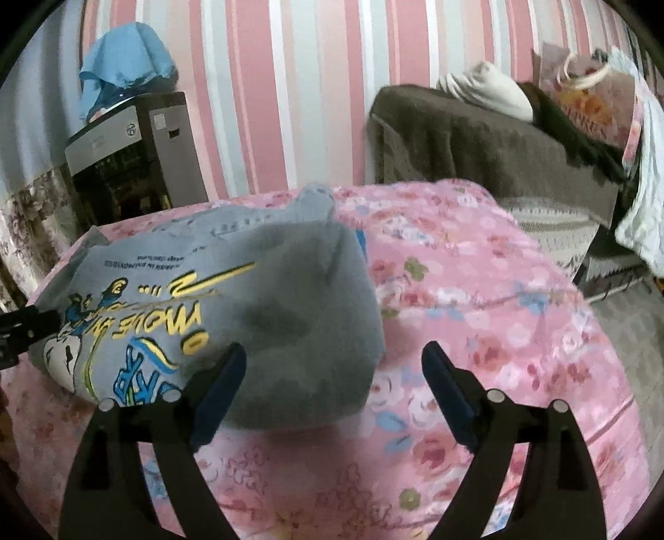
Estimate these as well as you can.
Q1. Would you say the sweatshirt at (299, 299) sits under 3.5 inches away from the camera? (yes/no)
A1. no

Q2. How long would a straight line from the cover at (498, 316) to the sweatshirt at (299, 299) be? Give it in inches. Just the number.
A2. 7.3

Q3. Estimate the true distance between the spot at (152, 339) and the spot at (262, 353). Give it in inches. Just the number.
A3. 3.3

Q4. Would the cover at (498, 316) be more than 20 inches from the camera in this shot? (yes/no)
A4. no

Q5. Is the spot at (363, 300) less than 8.4 inches from the camera? (yes/no)
A5. yes

Q6. Tell me the distance from the viewpoint to the spot at (152, 339). Give it in inches. Just the number.
A6. 5.6

